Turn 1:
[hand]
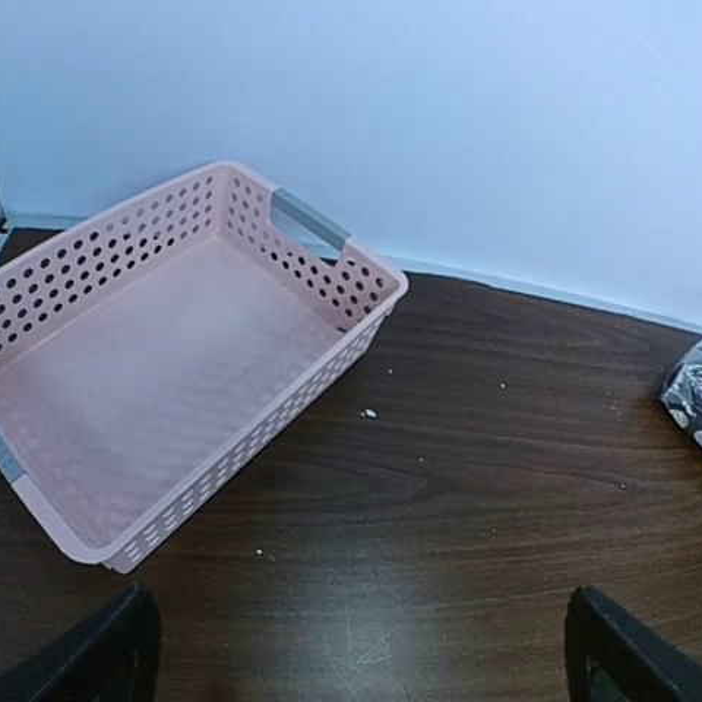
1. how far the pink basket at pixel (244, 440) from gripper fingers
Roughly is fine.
8 inches
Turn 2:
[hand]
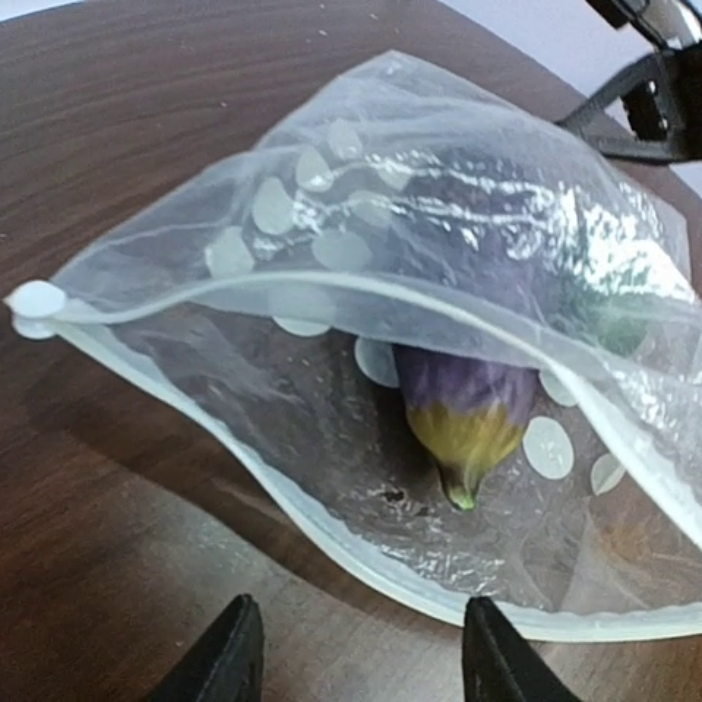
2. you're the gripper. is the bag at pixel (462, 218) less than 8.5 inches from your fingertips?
Yes
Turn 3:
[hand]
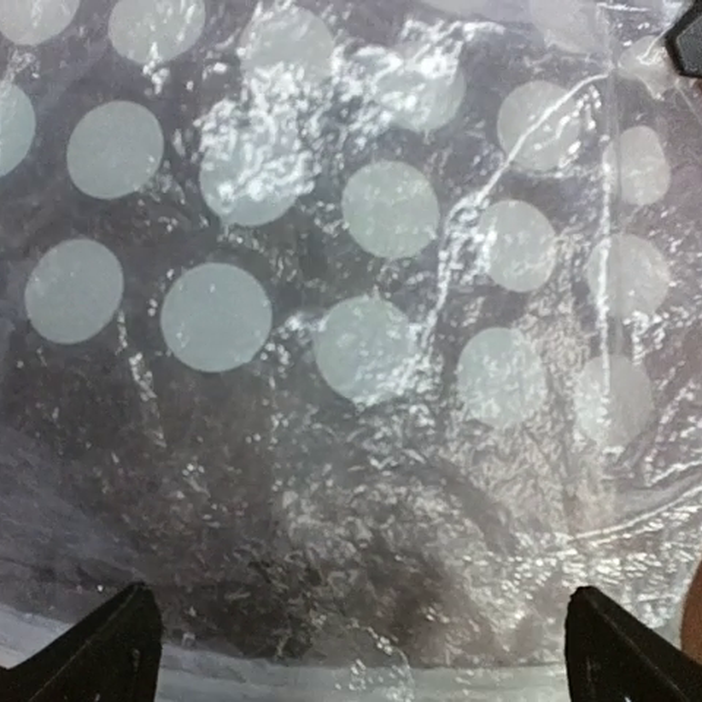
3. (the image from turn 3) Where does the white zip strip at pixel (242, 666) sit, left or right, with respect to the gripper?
Left
